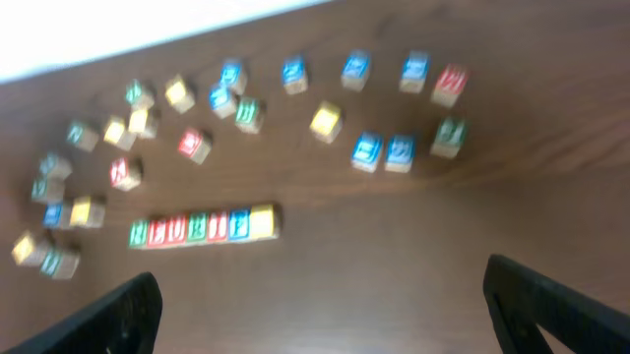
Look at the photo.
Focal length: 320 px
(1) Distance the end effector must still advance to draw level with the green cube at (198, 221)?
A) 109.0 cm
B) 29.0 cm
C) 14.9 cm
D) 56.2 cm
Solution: B
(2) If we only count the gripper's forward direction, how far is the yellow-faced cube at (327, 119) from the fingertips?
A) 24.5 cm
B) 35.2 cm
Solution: B
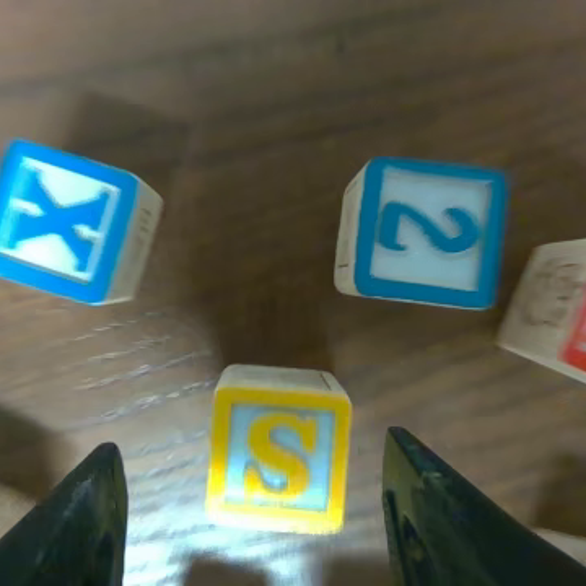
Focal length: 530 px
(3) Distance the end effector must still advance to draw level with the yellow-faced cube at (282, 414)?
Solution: 1.8 cm.
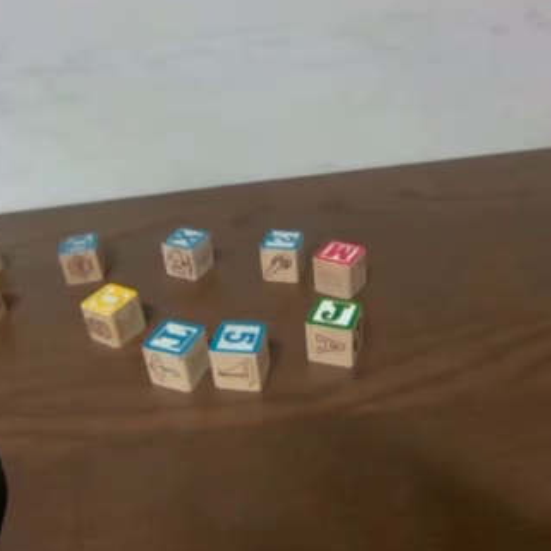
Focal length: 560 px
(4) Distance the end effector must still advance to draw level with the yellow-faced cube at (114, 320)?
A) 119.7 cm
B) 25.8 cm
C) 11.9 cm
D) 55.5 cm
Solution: B
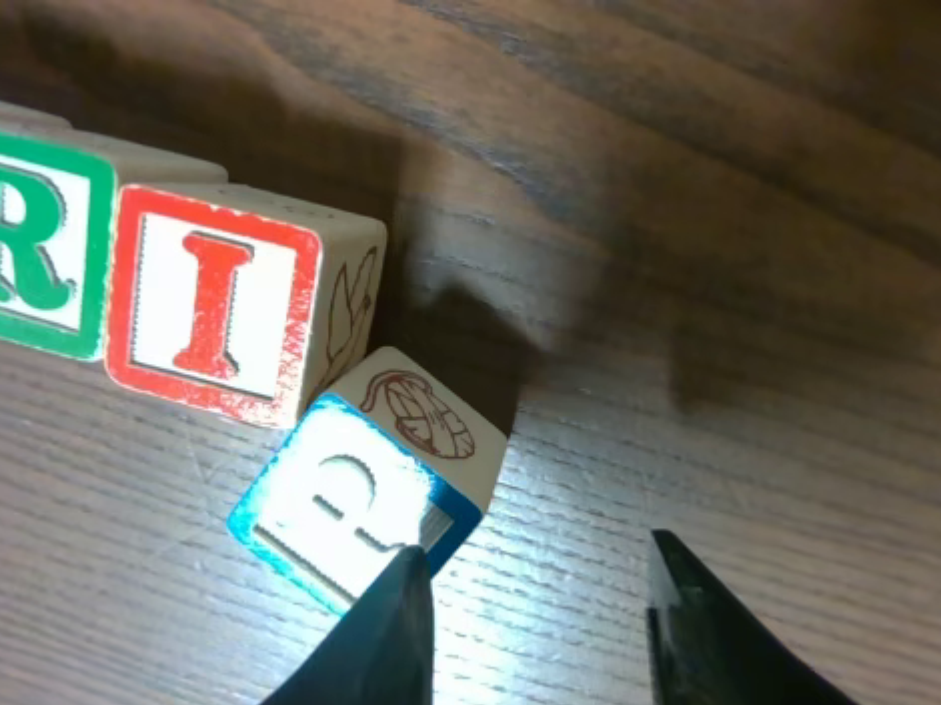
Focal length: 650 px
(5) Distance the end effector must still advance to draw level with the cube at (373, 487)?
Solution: 0.7 cm.
